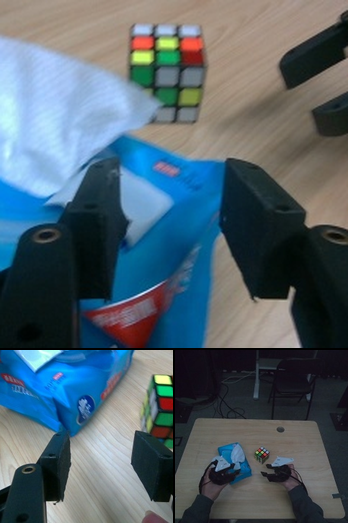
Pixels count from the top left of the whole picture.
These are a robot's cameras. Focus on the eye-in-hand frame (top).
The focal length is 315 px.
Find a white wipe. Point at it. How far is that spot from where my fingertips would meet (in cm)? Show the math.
Where the fingertips would meet: at (172, 192), depth ≈ 11.2 cm
White wipe: at (39, 109), depth ≈ 19.9 cm
Ahead = object depth - fingertip depth = 19.9 - 11.2 = 8.7 cm
Right of the fingertips ≈ -7.6 cm
Down from the fingertips ≈ -4.7 cm
Total distance = √(ahead² + right² + down²) = √(8.7² + (-7.6)² + (-4.7)²) = 12.5 cm
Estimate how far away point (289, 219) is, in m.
0.072
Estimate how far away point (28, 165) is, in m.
0.205
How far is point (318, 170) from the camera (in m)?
0.238
